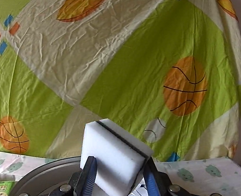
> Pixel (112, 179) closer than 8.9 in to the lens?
yes
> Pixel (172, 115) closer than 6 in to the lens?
no
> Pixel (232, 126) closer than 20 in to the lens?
yes
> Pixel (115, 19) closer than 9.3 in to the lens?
no
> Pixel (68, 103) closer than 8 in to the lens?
no
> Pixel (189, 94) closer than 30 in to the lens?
yes
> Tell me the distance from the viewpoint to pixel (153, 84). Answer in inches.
14.8 in
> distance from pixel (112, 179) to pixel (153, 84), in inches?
12.0 in
